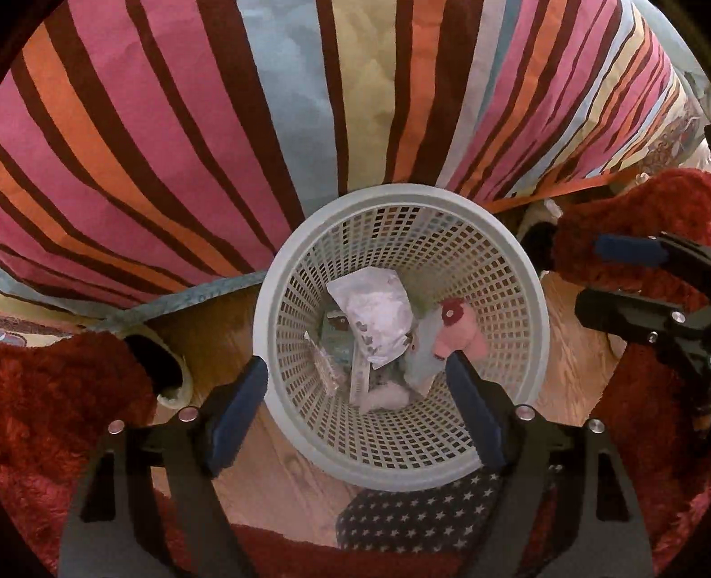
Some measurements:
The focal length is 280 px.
How far from the camera would you say the surface at column 384, row 60 is? Tell me briefly.
3.8 inches.
How far from the camera would you say the surface at column 465, row 262 is? Tell me briefly.
10.6 inches.
How far from the camera would you say the surface at column 349, row 506 is? Tell me briefly.
10.0 inches.
How far from the camera would you say the surface at column 267, row 507 is? Tell me briefly.
13.4 inches.
How far from the camera would you say the surface at column 541, row 105 is? Tell me briefly.
5.5 inches.
How far from the camera would you say the surface at column 420, row 264 is? Tell me briefly.
12.5 inches.
For this image, is the surface at column 477, row 216 less than 4 inches away from the camera? Reply YES or NO.
NO
How far does the surface at column 420, row 264 sit from the surface at column 477, row 216? Tell me briefly.
Somewhere around 4.4 inches.
